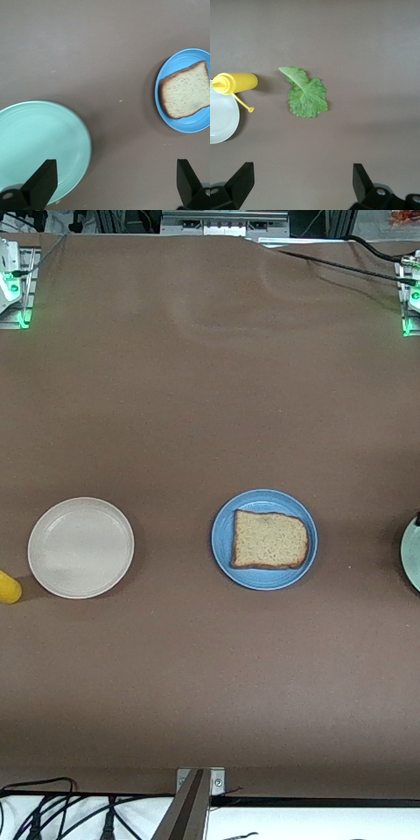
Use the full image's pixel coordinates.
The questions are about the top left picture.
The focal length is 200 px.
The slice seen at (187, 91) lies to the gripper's right.
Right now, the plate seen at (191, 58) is 0.383 m from the gripper tips.
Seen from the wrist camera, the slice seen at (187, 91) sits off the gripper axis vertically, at 0.024 m up.
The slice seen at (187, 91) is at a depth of 0.467 m.
